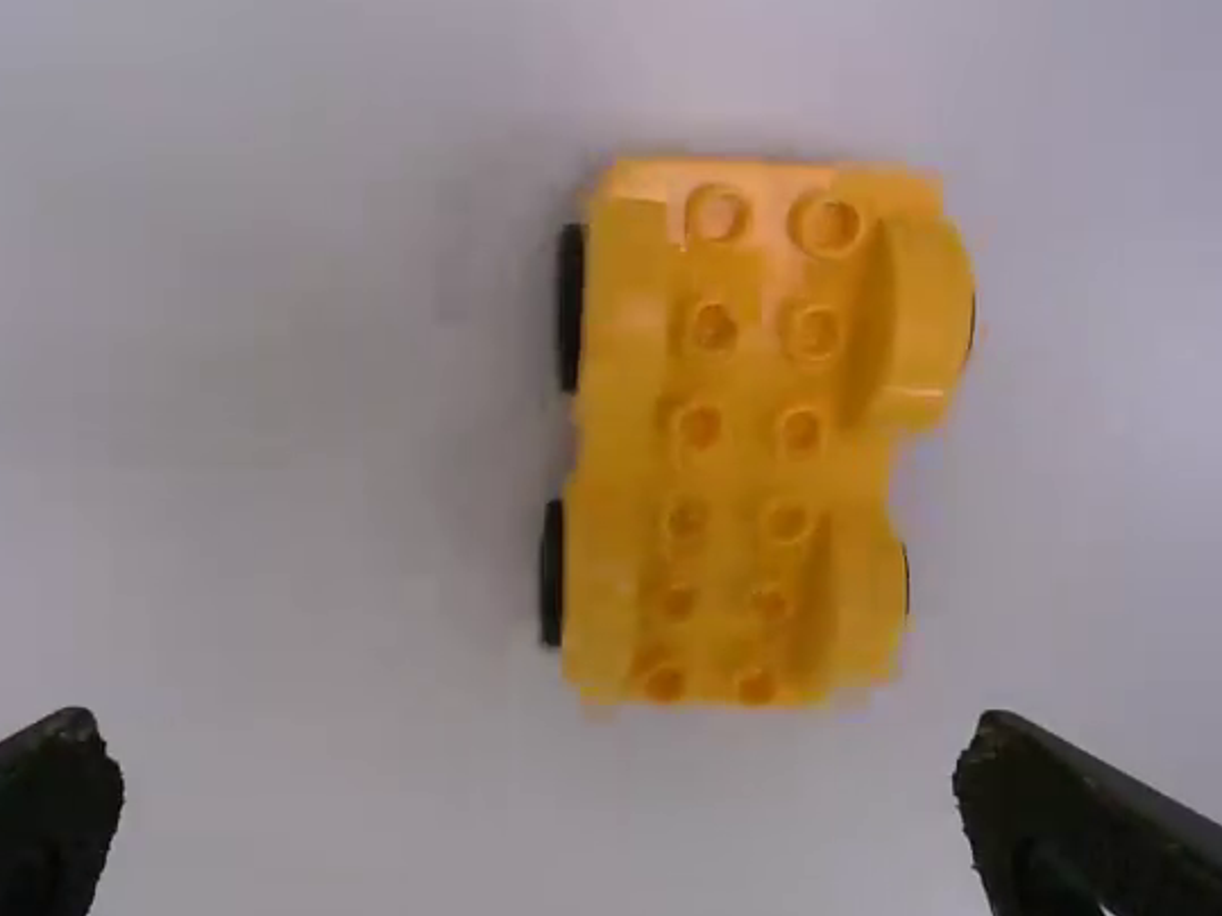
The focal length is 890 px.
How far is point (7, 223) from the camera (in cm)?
14.3
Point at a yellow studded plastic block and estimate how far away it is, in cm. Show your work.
Pixel: (783, 309)
Endpoints: (576, 424), (893, 445)
Size in pixels = sqrt((893 - 576)**2 + (445 - 424)**2) = 318 px
Physical size ~ 5.0 cm
Distance from the camera = focal length * physical size / size in pixels = 890 * 5.0 / 318 = 14.0 cm
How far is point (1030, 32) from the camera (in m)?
0.136
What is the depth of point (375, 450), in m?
0.158
